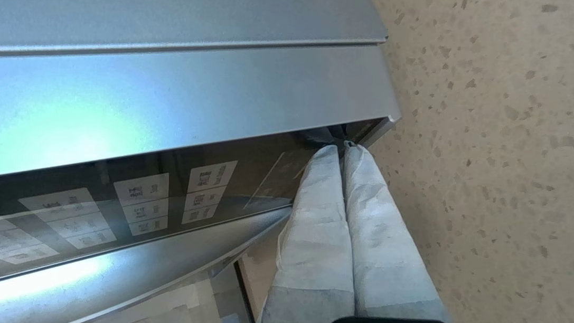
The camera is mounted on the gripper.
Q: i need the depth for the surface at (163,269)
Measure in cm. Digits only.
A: 18.6
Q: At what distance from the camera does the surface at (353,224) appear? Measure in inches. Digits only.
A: 3.6
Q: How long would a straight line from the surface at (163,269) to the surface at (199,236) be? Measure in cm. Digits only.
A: 2.5
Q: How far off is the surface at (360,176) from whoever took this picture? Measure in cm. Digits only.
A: 10.4
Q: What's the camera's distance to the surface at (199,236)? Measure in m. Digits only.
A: 0.193
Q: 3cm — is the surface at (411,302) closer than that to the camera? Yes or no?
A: no
